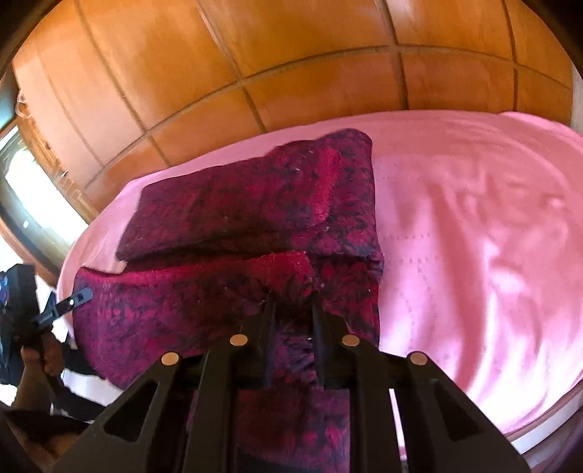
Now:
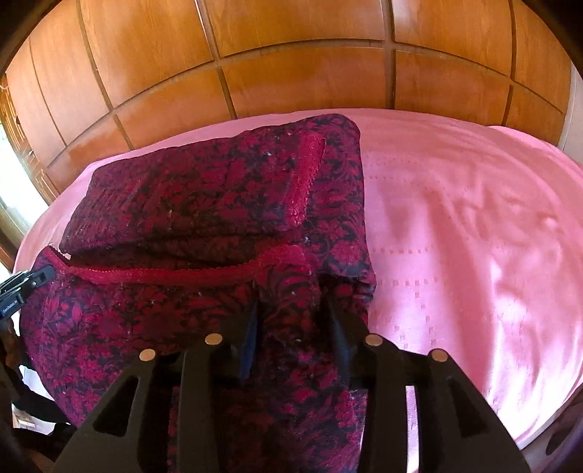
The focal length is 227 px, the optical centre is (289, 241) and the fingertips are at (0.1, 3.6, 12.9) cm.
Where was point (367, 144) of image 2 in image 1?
[379, 149]
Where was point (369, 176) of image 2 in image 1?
[382, 177]
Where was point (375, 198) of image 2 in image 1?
[385, 195]
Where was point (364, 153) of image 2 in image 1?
[376, 158]
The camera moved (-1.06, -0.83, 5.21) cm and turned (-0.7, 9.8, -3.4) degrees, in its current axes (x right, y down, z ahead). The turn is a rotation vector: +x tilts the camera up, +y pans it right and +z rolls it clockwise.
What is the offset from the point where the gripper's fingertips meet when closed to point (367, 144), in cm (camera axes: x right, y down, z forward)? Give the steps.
Match in image 1: (379, 149)
Lens distortion: too large to triangulate
Depth ≈ 28.5 cm
Right of the camera ≈ 11.1 cm
Down from the camera ≈ -13.8 cm
From the fingertips = (right, down, depth) − fingertips = (11.1, -13.8, 28.5) − (0.1, 3.6, 12.9) = (11.0, -17.4, 15.6) cm
Between the fingers? no
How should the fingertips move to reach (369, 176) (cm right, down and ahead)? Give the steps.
Match in image 1: (382, 177)
Lens distortion: too large to triangulate
Depth ≈ 23.2 cm
Right of the camera ≈ 8.9 cm
Down from the camera ≈ -7.3 cm
From the fingertips = (right, down, depth) − fingertips = (8.9, -7.3, 23.2) − (0.1, 3.6, 12.9) = (8.8, -10.9, 10.3) cm
Between the fingers? no
